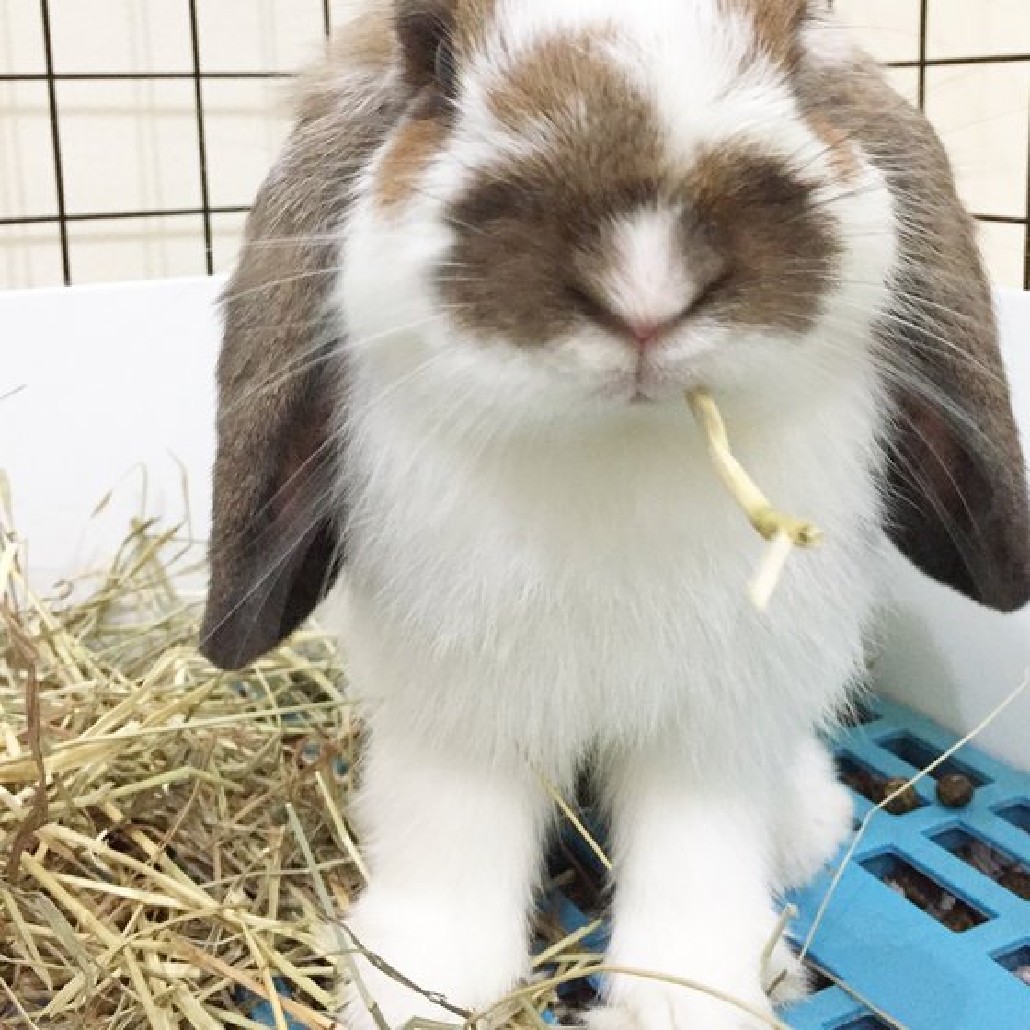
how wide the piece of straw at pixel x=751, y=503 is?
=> About 0.005 m.
